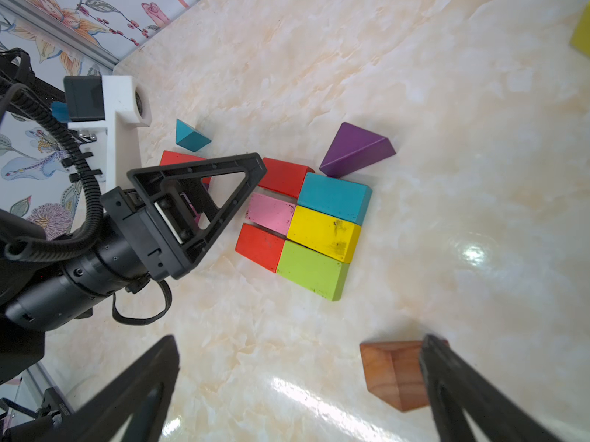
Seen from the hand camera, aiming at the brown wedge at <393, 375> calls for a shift down.
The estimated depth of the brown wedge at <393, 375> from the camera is 14.9 centimeters.
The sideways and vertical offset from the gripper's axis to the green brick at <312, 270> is 1.0 centimeters to the right and 4.6 centimeters down.
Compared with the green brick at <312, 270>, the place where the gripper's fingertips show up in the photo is lower.
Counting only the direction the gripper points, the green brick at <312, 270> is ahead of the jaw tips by 10.4 centimeters.
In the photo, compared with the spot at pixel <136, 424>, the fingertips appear higher.
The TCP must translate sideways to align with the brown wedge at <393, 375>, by 5.7 centimeters to the right.
